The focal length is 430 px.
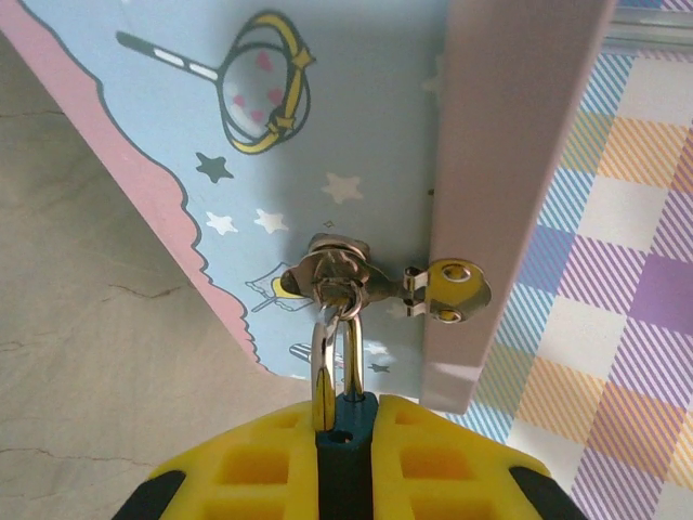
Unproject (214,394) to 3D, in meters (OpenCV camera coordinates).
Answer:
(-0.058, 0.061, 0.195)

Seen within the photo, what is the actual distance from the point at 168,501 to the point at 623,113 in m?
0.719

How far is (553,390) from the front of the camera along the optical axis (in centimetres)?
56.3

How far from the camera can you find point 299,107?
55mm

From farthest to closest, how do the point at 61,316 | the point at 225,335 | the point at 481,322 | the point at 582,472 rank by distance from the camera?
1. the point at 582,472
2. the point at 225,335
3. the point at 61,316
4. the point at 481,322

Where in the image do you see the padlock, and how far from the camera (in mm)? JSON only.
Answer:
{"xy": [344, 449], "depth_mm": 73}

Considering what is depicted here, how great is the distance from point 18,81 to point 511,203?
0.101 meters

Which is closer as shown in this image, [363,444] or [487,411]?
[363,444]

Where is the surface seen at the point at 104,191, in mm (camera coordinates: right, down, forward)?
(-64, -19, 115)

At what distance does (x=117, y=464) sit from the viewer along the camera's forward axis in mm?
151

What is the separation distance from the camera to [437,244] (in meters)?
0.064

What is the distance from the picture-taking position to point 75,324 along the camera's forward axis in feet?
0.390

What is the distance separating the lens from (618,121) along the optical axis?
58.8 cm

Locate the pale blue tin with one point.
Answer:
[326, 120]

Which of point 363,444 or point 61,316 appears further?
point 61,316

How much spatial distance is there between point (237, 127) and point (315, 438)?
0.173 feet

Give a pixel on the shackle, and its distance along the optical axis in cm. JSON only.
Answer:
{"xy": [323, 359], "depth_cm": 7.6}

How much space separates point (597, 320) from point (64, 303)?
613mm

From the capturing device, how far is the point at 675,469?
50.7 cm

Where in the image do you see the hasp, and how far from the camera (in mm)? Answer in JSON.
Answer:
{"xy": [338, 272], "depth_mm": 78}

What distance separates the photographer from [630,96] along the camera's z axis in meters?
0.588
